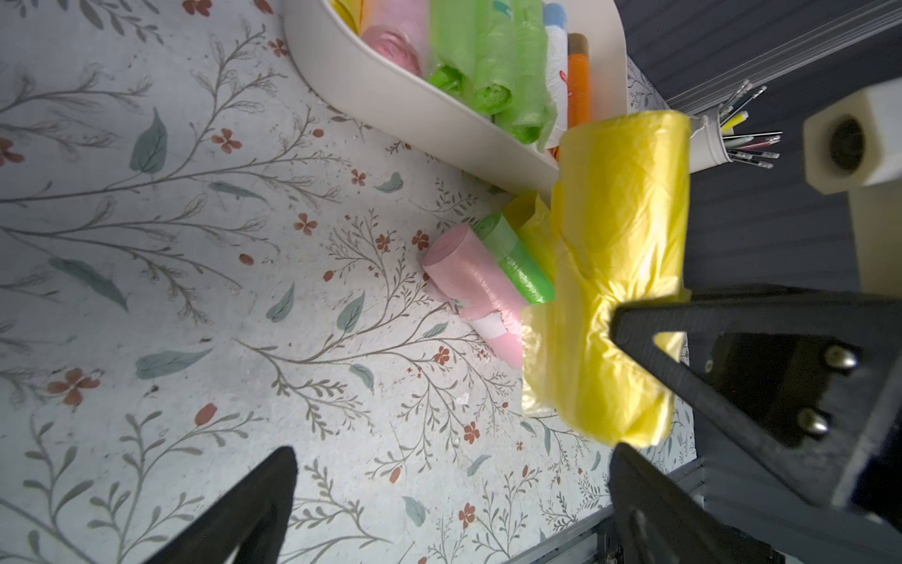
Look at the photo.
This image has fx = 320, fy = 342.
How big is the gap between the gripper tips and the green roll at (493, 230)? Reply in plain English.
About 8 in.
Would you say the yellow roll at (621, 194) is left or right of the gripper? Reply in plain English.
Right.
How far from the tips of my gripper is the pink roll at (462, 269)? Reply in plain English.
approx 6 in
